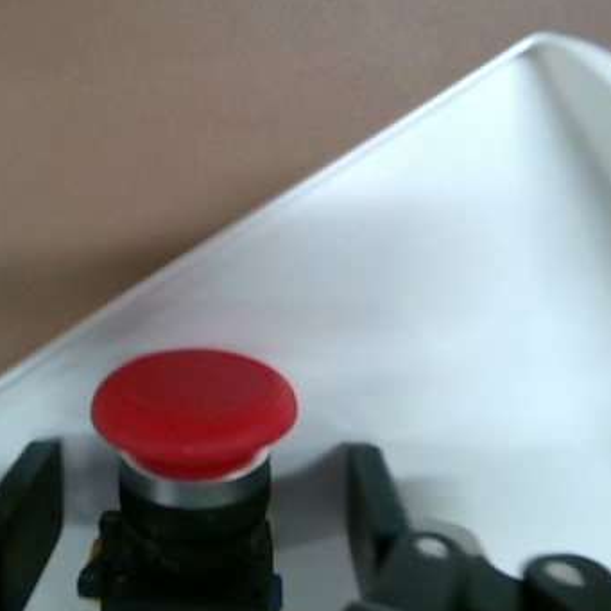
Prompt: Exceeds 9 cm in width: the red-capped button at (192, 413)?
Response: No.

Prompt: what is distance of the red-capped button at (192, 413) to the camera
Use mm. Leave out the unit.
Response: 143

